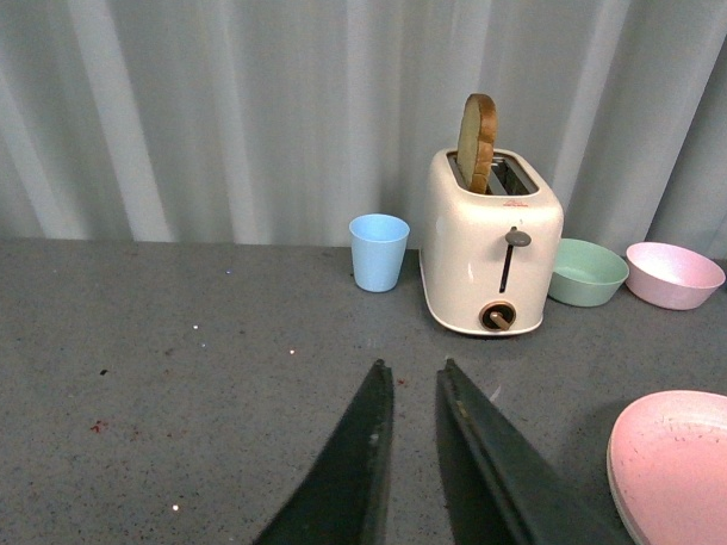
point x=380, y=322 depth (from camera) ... 575 millimetres
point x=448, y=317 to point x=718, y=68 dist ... 483 millimetres
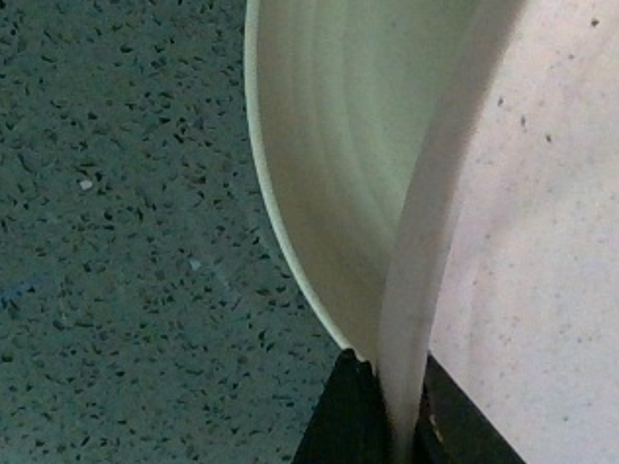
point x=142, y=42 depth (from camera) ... 177 millimetres
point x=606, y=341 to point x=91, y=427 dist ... 127 millimetres
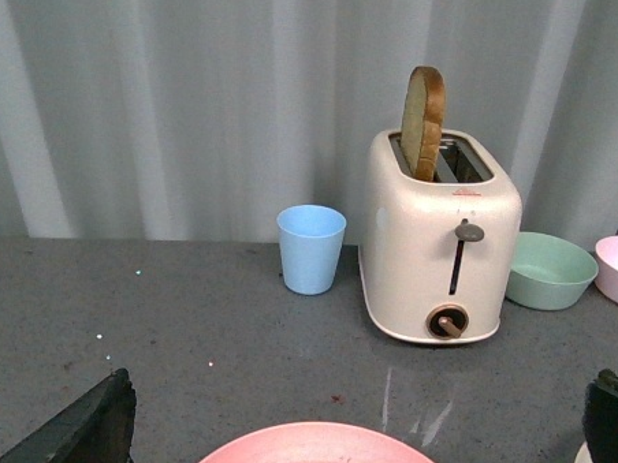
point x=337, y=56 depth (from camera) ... 659 millimetres
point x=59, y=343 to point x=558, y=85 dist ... 621 millimetres
